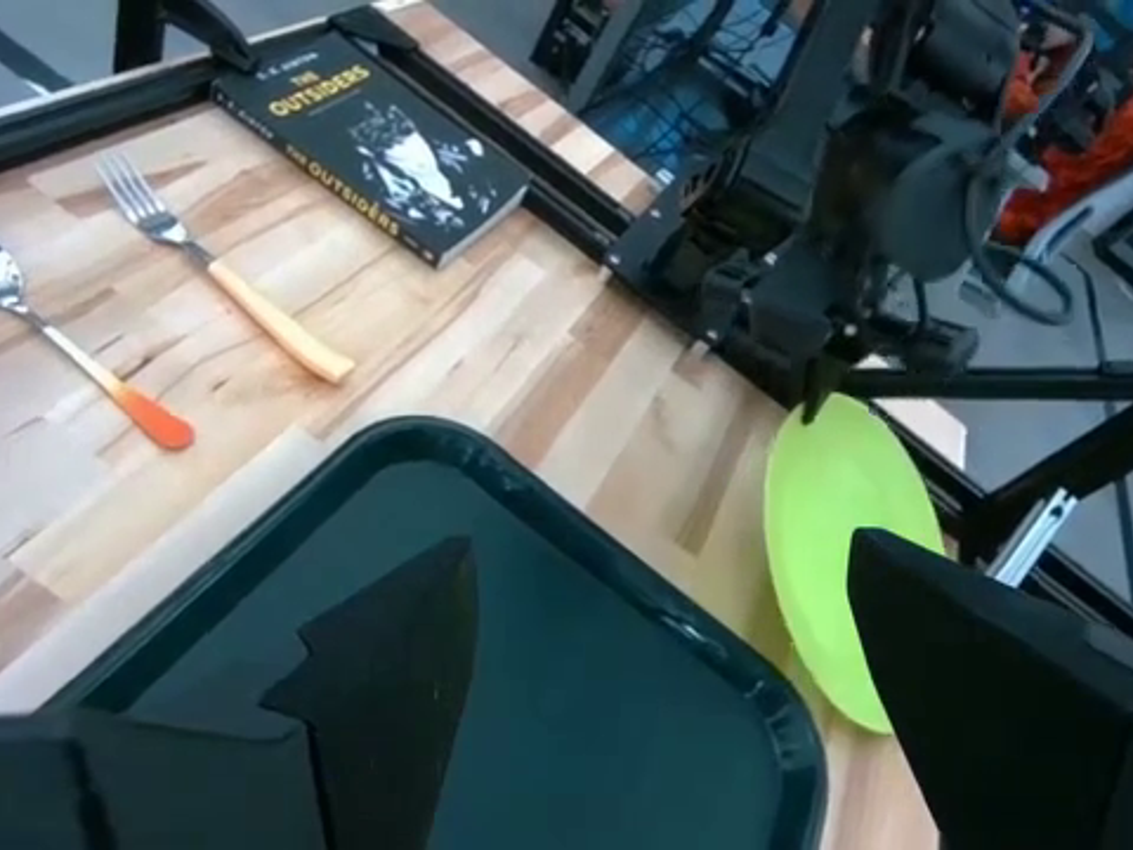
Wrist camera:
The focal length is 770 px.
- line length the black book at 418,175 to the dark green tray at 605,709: 423 mm
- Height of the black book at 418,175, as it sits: 18 mm
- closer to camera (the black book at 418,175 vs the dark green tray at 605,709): the dark green tray
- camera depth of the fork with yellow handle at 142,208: 481 mm
